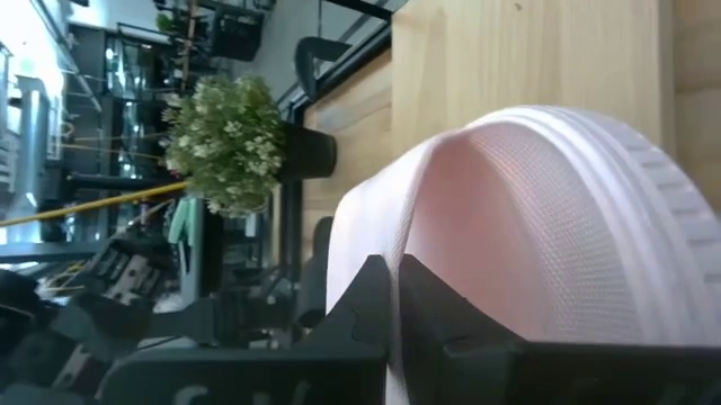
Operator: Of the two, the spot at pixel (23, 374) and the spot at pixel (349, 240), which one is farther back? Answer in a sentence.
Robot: The spot at pixel (23, 374) is further.
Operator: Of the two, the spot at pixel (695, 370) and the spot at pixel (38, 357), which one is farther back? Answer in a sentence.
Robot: The spot at pixel (38, 357) is further.
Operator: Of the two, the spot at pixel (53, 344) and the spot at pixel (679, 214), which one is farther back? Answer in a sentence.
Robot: The spot at pixel (53, 344) is further.
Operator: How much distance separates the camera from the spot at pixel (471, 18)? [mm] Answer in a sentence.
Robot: I'd estimate 245 mm.
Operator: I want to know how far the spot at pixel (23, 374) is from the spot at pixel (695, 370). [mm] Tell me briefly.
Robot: Around 364 mm.
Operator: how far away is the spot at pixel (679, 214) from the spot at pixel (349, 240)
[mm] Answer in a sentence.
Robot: It comes to 94 mm.
